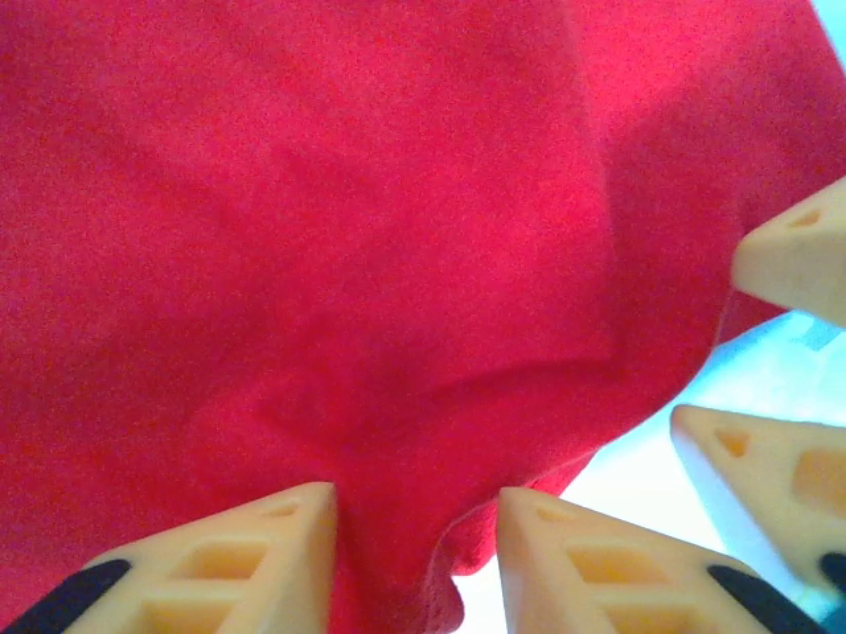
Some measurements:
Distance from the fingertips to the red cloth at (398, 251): 6.1 centimetres.
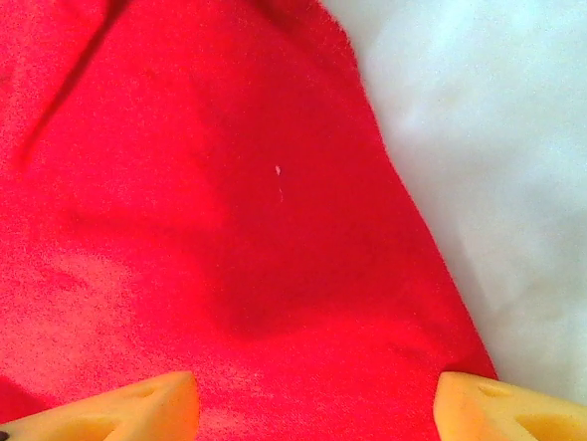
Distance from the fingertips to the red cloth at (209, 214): 5.4 centimetres.
